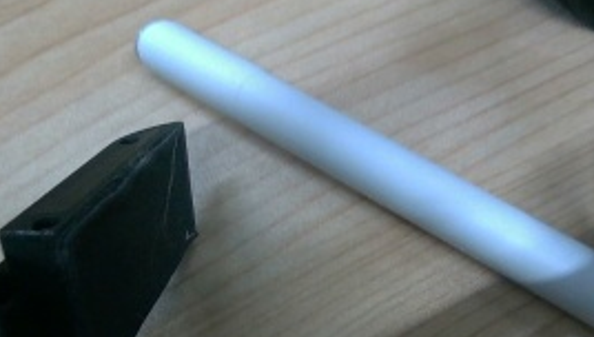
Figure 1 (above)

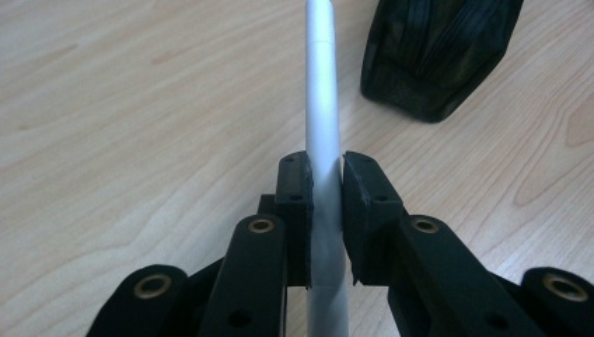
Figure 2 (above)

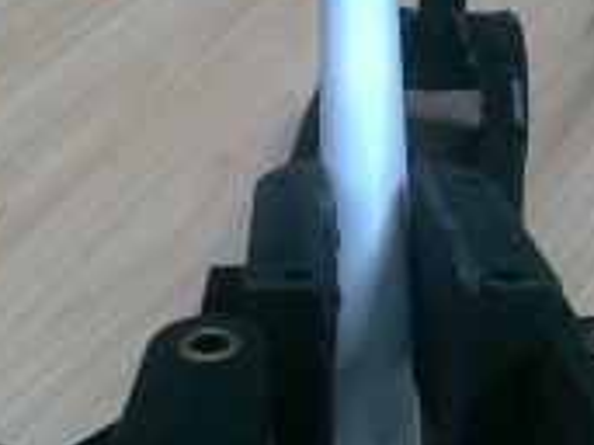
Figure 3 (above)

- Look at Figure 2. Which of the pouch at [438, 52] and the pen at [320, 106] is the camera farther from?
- The pouch.
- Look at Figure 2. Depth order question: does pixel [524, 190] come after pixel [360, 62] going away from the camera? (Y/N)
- N.
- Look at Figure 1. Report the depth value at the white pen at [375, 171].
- 3.7 inches.
